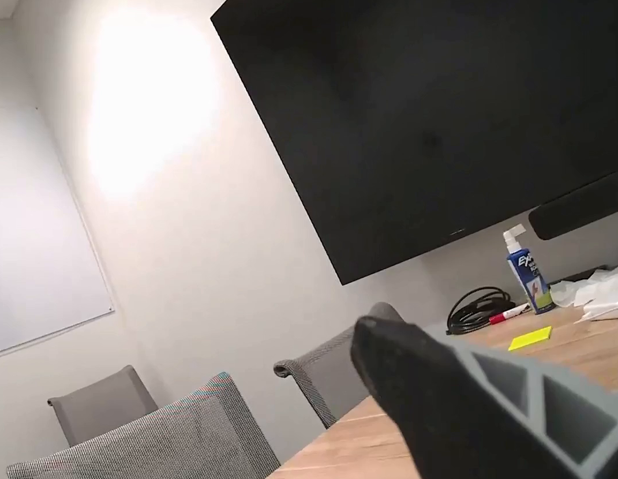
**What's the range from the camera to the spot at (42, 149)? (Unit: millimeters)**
2748 mm.

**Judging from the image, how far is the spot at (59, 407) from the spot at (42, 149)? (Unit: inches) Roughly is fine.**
53 in.

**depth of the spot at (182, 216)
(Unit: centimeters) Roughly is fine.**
226 cm.

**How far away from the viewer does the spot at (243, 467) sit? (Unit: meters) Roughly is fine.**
1.02 m.

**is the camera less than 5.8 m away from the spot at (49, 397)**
Yep.

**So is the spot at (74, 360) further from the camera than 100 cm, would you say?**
Yep.

